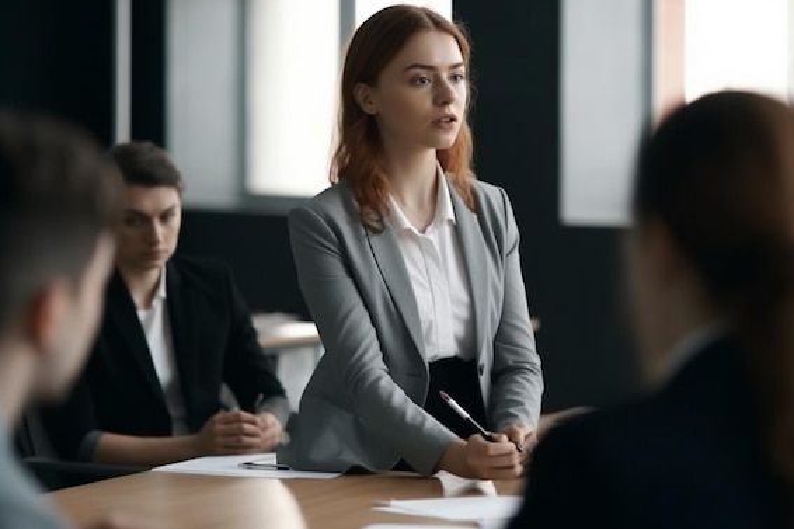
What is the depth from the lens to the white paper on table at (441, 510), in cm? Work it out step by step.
Edges: (378, 508), (517, 508)
True span across the view: about 21.1 cm
Apparent span = 517 - 378 = 139 px
Focal length: about 2430 px
Distance = focal length * true span / apparent span = 2430 * 21.1 / 139 = 368.9 cm
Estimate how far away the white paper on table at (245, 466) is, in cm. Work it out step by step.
Edges: (156, 468), (340, 475)
True span across the view: about 32.6 cm
Apparent span = sqrt((340 - 156)^2 + (475 - 468)^2) = 184 px
Distance = focal length * true span / apparent span = 2430 * 32.6 / 184 = 430.5 cm
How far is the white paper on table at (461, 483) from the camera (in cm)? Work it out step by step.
Edges: (435, 477), (496, 489)
True span across the view: about 10.3 cm
Apparent span = sqrt((496 - 435)^2 + (489 - 477)^2) = 62 px
Distance = focal length * true span / apparent span = 2430 * 10.3 / 62 = 403.7 cm
